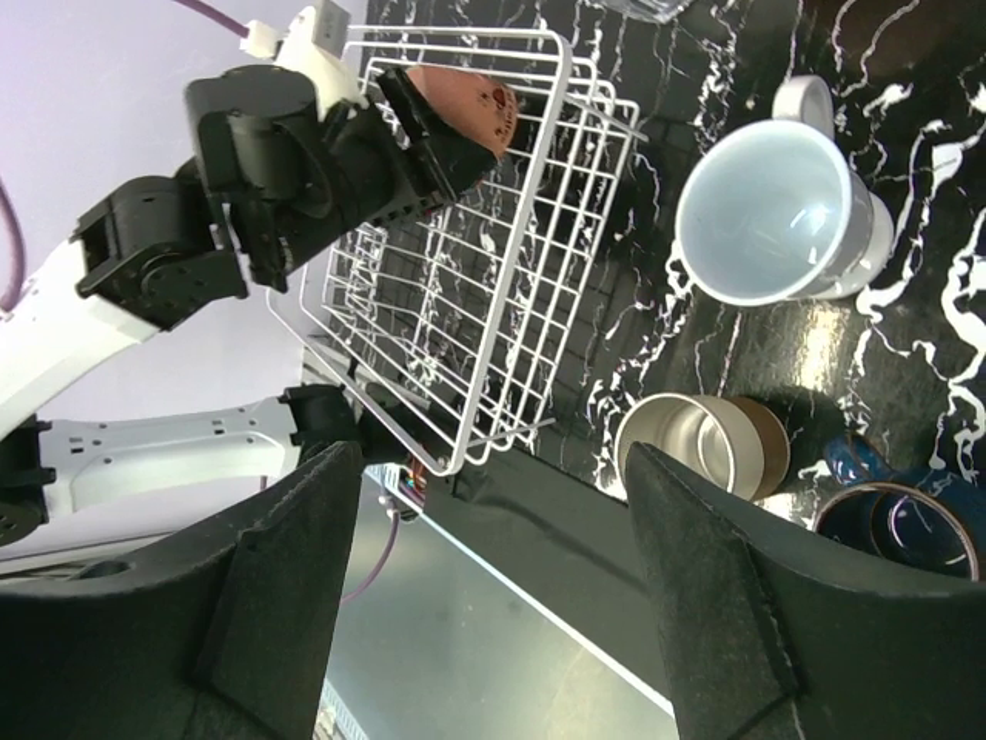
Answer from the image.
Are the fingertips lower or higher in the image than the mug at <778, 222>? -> lower
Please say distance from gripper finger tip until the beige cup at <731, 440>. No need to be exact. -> 21 centimeters
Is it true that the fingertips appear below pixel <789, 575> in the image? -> no
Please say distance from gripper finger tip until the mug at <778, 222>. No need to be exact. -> 27 centimeters
